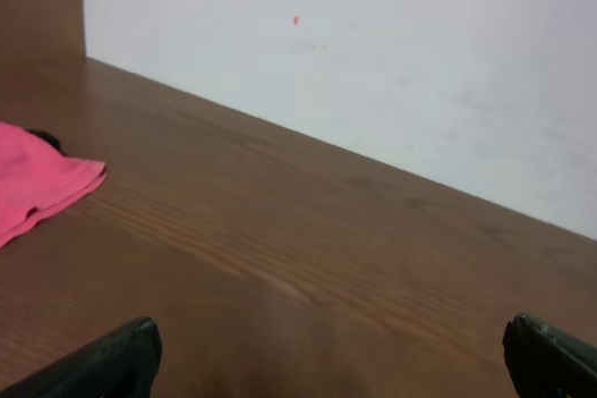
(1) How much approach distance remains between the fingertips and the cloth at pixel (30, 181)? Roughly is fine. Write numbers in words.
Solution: Two hundred forty-two millimetres.
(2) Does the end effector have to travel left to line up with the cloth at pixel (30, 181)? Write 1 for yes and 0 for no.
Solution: 1
